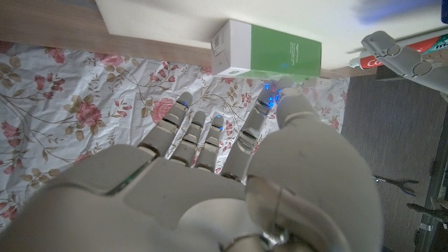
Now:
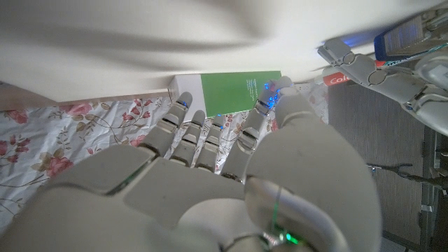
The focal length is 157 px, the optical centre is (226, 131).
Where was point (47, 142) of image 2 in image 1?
[80, 86]
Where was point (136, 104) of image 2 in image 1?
[164, 67]
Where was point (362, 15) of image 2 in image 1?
out of view
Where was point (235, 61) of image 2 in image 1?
[293, 12]
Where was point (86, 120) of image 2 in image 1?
[116, 72]
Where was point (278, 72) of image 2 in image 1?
[319, 44]
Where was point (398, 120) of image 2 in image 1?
[412, 135]
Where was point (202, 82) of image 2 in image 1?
[252, 34]
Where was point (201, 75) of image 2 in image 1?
[252, 27]
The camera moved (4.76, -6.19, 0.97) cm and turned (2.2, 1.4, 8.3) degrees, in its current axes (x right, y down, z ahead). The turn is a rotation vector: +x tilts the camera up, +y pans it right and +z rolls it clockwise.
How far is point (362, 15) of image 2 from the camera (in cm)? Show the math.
Match in image 1: out of view, so can't triangulate
Depth ≈ 12.1 cm
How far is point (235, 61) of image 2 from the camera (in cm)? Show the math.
Match in image 1: (293, 12)
Lens distortion: small, but non-square pixels can throw off triangulation
Depth ≈ 19.6 cm
